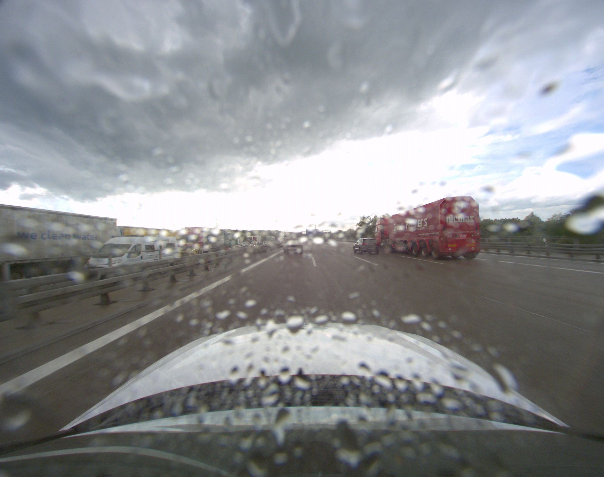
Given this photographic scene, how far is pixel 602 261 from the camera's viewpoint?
38.6 feet

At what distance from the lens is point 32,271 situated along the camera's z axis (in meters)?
11.9

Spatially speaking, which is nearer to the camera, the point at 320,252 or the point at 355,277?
the point at 355,277

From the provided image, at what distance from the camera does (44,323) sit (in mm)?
3854

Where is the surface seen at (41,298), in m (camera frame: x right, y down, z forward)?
(-4.39, 1.00, 3.75)

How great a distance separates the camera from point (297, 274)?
30.7ft

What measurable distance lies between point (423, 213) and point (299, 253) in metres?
11.7

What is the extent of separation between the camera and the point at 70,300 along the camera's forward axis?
417cm

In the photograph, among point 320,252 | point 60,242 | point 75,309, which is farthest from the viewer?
point 320,252

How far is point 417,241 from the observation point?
17298mm

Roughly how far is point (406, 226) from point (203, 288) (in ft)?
55.8

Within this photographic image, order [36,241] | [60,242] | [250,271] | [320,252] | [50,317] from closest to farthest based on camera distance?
[50,317]
[250,271]
[36,241]
[60,242]
[320,252]

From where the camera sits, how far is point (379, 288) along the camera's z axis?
660 cm

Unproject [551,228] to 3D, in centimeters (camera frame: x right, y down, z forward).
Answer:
(3108, -109, 2861)

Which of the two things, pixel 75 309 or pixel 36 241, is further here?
pixel 36 241

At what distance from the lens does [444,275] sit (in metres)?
8.69

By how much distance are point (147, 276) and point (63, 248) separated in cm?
1228

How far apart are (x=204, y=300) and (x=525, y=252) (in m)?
22.5

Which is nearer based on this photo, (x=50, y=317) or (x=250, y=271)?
(x=50, y=317)

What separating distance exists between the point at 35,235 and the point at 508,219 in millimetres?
26000

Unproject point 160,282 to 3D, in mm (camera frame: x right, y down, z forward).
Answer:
(-4826, 1476, 7463)

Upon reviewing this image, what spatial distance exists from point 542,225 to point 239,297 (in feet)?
131

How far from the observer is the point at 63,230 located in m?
13.3
